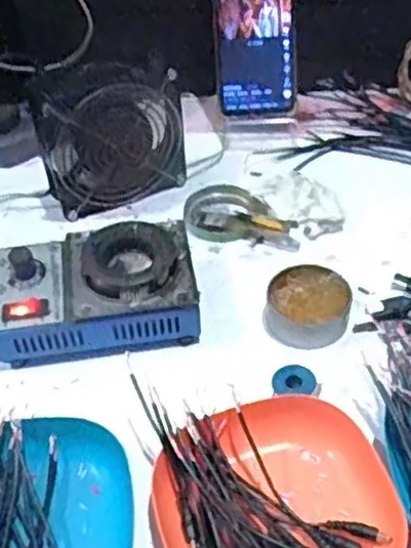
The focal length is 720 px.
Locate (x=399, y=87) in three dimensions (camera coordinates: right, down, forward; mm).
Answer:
(200, -192, 758)

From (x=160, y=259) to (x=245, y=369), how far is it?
3.96 inches

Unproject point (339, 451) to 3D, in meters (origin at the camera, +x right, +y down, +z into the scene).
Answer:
(0.087, 0.115, 0.458)

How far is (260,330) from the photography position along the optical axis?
0.56 meters

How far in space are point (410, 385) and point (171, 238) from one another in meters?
0.21

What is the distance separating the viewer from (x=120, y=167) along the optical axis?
2.114ft

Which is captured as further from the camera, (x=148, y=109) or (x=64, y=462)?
(x=148, y=109)

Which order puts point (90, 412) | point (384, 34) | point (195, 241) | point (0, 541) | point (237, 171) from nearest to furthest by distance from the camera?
point (0, 541) → point (90, 412) → point (195, 241) → point (237, 171) → point (384, 34)

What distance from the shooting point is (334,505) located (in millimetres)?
437

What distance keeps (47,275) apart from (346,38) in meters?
0.41

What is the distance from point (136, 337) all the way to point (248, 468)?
131mm

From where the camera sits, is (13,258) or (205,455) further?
(13,258)

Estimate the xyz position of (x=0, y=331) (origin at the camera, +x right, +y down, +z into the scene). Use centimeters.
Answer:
(-14.3, 4.1, 50.9)

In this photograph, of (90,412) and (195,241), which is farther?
(195,241)

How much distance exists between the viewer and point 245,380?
509 millimetres

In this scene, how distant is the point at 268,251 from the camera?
61.3 centimetres

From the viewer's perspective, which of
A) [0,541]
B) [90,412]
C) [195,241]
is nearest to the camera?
[0,541]

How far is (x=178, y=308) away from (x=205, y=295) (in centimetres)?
5.6

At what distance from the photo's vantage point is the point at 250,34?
69.3 cm

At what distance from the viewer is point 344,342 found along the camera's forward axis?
539mm

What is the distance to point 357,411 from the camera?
49.1 cm

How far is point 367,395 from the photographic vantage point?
1.647 feet

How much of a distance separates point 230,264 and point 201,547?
254 millimetres
